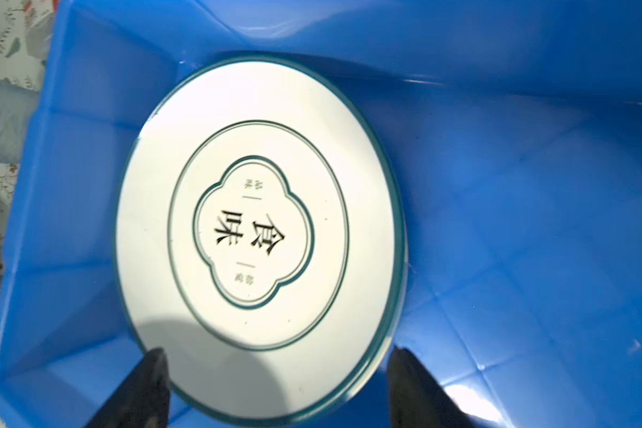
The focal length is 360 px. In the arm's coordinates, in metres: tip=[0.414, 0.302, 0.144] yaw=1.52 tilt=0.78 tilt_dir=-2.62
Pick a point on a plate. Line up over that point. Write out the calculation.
Plate: at (261, 245)
Where the gripper would land: (367, 301)
Error right in the picture ~ -0.066 m
Error up in the picture ~ 0.024 m
Picture right, in the arm's axes = (cos(yaw), sin(yaw)) = (cos(1.52), sin(1.52)) = (0.051, 0.999)
Picture up, in the arm's axes = (-sin(yaw), cos(yaw)) = (-0.999, 0.051)
Move = error right * picture right + error up * picture up = -0.066 * (0.051, 0.999) + 0.024 * (-0.999, 0.051) = (-0.027, -0.065) m
Target = tip + move = (0.414, 0.302) + (-0.027, -0.065) = (0.387, 0.237) m
Distance to move = sqrt((-0.027)**2 + (-0.065)**2) = 0.070 m
Lined up to begin with (within 0.02 m)? 0.070 >= 0.02, so no
